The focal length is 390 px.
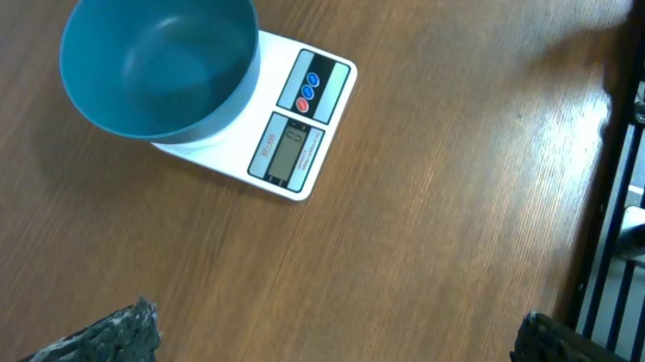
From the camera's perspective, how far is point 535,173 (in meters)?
0.363

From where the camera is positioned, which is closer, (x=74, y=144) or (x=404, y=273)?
(x=404, y=273)

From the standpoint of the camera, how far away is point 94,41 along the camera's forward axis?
356 millimetres

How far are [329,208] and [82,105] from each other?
0.740ft

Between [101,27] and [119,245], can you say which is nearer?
[101,27]

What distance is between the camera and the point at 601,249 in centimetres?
32.1

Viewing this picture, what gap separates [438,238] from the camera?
1.178 ft

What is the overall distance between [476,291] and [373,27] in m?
0.291

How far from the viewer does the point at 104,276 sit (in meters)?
0.389

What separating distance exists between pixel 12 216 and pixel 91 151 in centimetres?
10.3

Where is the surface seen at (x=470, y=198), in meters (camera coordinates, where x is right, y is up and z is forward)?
(0.142, -0.017, 0.365)

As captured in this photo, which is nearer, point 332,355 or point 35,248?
point 332,355

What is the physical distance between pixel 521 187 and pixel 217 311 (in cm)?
31.3

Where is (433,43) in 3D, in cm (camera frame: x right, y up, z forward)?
(11.8, 14.6, 40.9)

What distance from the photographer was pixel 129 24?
0.376 metres

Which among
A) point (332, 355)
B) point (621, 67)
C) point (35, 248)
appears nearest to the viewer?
point (332, 355)

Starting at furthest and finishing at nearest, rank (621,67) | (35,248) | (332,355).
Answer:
(35,248) → (621,67) → (332,355)

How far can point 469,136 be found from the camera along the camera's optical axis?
0.380 metres

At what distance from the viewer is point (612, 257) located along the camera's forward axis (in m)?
0.318

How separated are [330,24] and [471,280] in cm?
30.4

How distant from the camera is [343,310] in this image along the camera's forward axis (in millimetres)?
353

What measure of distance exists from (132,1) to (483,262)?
1.322 feet

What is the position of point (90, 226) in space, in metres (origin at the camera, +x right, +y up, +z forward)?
(-0.236, -0.047, 0.404)
